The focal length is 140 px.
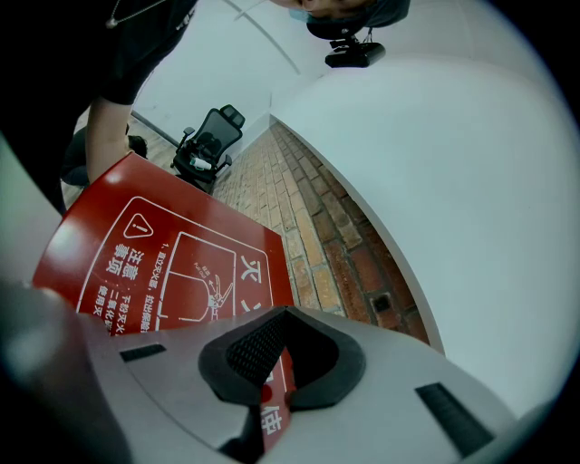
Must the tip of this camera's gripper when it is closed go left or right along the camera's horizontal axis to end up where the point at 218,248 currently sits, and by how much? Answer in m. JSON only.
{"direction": "left", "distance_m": 0.047}

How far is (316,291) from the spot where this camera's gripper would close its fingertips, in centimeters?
27.7

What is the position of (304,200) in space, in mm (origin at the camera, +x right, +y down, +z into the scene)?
(71, -157, 537)

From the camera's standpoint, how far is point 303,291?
0.38 metres

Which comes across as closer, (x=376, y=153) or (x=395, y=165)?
(x=395, y=165)

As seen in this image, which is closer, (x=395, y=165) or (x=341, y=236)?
(x=395, y=165)

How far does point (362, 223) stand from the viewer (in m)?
0.35

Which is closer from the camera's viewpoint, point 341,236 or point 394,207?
point 394,207

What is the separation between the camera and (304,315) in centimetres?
8.7

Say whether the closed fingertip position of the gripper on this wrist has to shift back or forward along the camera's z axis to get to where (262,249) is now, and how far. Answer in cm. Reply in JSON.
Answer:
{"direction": "forward", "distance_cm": 3.8}

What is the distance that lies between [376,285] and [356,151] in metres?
0.32

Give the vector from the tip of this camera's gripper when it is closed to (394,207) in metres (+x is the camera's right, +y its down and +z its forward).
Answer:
(0.181, -0.105, 0.077)

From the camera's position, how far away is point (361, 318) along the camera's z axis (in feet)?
0.85

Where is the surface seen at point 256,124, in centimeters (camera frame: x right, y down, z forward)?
(-43.6, -169.3, 164.0)

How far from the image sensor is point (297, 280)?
0.40 metres

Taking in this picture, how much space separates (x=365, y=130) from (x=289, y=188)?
406 millimetres

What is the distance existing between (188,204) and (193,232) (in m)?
0.03

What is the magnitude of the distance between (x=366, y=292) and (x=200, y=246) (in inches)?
13.04

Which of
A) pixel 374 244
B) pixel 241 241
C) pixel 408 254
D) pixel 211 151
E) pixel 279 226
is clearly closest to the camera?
pixel 241 241

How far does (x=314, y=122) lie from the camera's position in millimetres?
495

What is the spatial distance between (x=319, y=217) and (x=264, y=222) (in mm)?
287

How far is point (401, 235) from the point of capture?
163 mm

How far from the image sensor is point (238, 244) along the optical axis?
0.12m

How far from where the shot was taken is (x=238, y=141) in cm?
176.9

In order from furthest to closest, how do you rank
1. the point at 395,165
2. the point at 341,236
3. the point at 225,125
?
the point at 225,125 > the point at 341,236 > the point at 395,165

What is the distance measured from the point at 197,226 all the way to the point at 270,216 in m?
0.53

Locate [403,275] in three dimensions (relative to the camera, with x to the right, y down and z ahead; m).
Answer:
(0.199, 0.060, 0.186)
